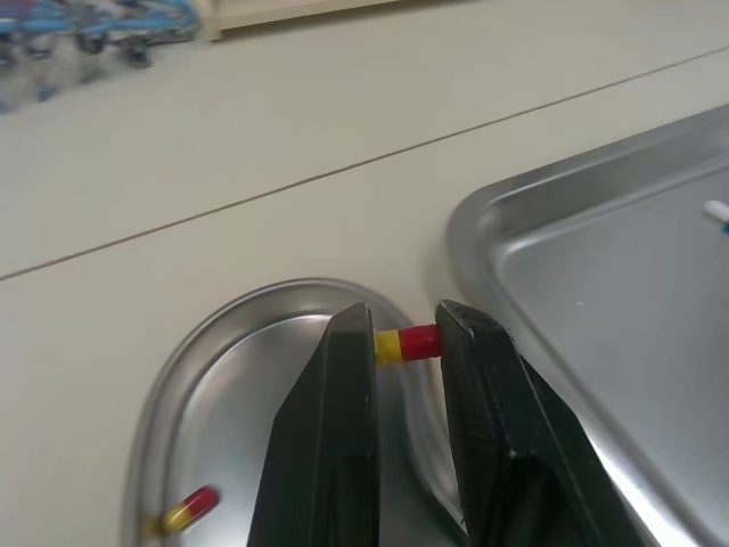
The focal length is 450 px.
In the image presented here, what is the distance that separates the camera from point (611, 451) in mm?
153

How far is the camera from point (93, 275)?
0.24 meters

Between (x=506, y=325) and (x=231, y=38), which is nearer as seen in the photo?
(x=506, y=325)

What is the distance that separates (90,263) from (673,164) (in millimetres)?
343

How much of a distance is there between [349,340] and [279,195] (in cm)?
21.5

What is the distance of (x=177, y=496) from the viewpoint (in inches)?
6.45

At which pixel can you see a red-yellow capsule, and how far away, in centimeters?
(407, 342), 9.7 centimeters

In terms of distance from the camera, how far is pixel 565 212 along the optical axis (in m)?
0.25

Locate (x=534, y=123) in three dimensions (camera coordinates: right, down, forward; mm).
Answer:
(117, -107, 314)

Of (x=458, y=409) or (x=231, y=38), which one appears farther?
(x=231, y=38)

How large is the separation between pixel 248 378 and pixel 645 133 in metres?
0.26

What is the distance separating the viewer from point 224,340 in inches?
7.83

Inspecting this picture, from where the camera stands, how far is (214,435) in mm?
180

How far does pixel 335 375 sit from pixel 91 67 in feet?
1.41

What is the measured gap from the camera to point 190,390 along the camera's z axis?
7.37 inches

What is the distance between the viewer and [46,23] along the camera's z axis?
34.6 centimetres

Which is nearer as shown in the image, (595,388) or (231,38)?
(595,388)

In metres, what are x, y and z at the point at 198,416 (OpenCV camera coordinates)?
(-0.070, 0.058, 0.184)
